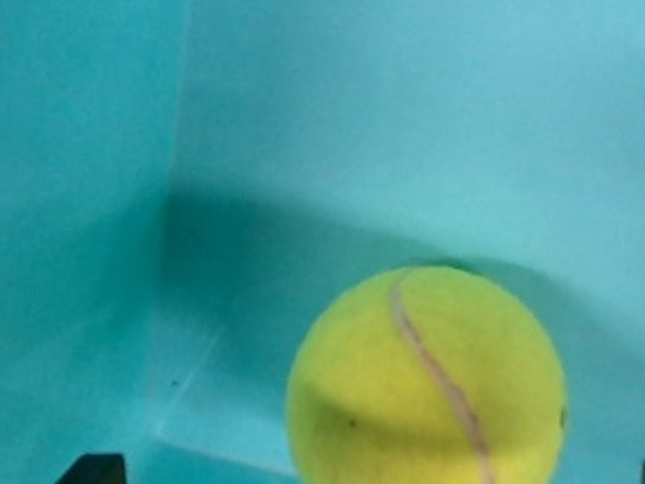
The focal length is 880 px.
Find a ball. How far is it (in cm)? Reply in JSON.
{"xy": [426, 415], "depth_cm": 17.7}
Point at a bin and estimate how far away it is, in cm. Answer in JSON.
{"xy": [35, 66], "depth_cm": 15.6}
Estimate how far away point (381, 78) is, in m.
0.213
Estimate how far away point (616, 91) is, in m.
0.210
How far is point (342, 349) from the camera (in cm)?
18.6
